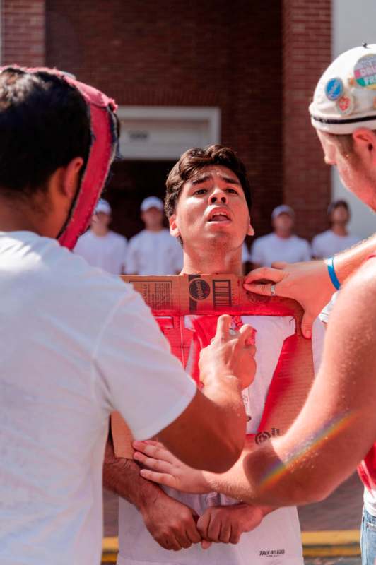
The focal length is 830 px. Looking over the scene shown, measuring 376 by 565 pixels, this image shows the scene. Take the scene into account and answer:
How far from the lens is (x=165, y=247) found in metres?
10.4

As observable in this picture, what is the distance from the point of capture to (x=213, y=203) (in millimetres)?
2943

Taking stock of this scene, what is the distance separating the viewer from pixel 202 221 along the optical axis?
2939mm

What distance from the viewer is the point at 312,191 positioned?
10.4 m

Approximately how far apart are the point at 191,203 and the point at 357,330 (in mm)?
1439

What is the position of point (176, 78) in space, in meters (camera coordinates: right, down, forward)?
(-0.19, -3.26, 13.16)

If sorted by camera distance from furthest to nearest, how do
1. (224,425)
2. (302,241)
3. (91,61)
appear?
(91,61) > (302,241) > (224,425)

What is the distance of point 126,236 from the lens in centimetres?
1441

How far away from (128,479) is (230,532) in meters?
0.34

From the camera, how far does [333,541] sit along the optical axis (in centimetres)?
514

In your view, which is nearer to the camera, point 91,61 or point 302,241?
point 302,241

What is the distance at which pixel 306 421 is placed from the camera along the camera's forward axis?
1759 mm

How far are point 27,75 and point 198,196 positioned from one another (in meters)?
1.39

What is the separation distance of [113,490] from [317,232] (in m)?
8.27

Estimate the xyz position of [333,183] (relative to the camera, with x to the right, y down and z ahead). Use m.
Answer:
(1.83, -1.24, 10.34)

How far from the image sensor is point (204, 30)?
1328 cm

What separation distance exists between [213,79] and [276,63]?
1094 millimetres

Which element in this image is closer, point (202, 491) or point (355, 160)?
point (355, 160)

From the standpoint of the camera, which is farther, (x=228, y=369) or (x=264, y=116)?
(x=264, y=116)

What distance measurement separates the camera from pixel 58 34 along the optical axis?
43.0 feet

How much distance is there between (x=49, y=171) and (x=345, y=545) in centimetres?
411

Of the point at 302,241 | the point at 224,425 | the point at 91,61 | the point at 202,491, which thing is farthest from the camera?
the point at 91,61

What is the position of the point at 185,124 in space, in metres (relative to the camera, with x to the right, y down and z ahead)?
(-0.04, -2.54, 13.28)
